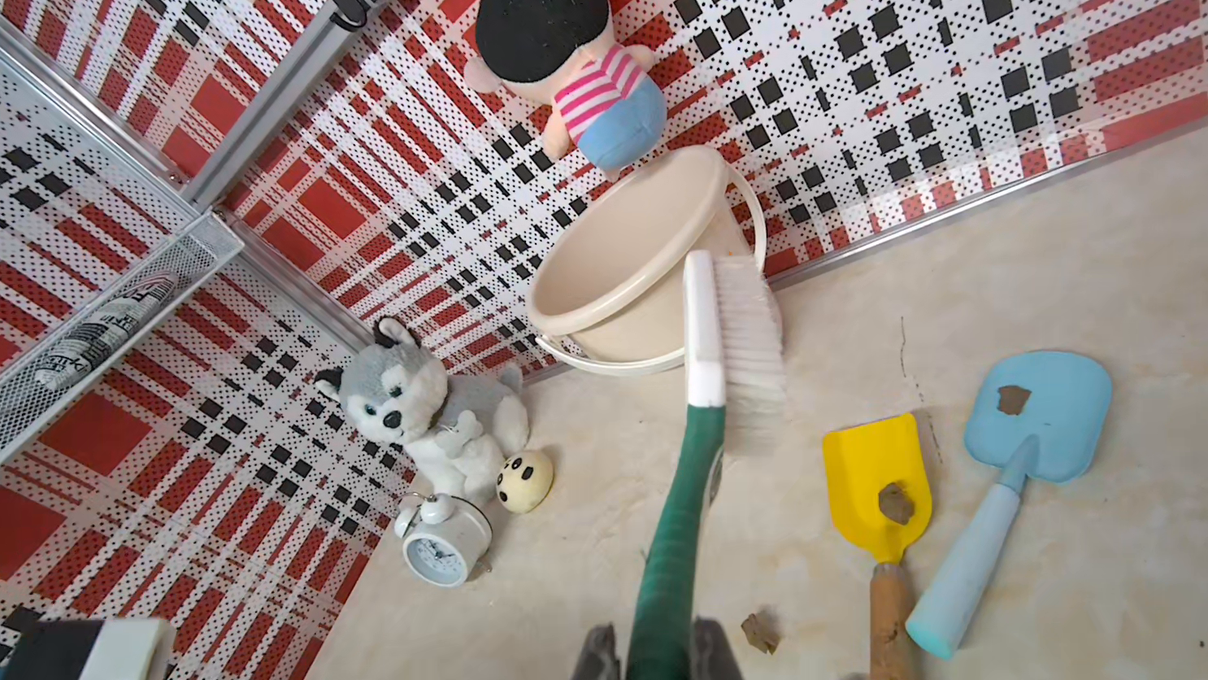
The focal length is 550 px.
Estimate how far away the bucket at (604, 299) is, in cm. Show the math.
Real size: about 19.9 cm
Opposite edges: (566, 362), (731, 170)
Size in pixels = sqrt((731 - 566)^2 + (362 - 170)^2) = 253 px
Depth = focal length * real size / size in pixels = 550 * 19.9 / 253 = 43.3 cm
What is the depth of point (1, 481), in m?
0.56
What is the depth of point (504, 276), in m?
0.77
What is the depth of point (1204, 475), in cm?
28.7
